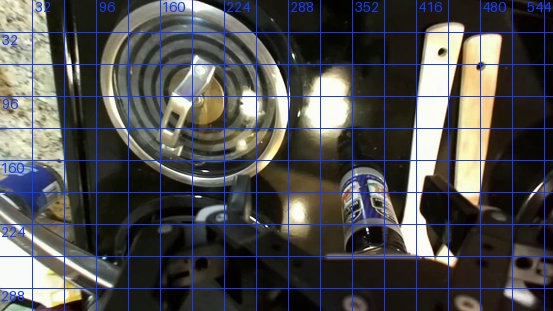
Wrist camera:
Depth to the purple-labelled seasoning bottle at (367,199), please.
around 265mm
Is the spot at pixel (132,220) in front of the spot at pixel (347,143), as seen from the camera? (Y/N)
N
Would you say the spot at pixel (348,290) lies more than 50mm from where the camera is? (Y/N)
Y
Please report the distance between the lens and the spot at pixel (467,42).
around 246mm
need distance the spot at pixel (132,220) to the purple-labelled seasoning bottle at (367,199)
around 281mm
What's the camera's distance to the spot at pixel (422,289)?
around 84mm
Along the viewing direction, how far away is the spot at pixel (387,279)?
around 88mm
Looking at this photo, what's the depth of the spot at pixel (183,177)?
around 331mm
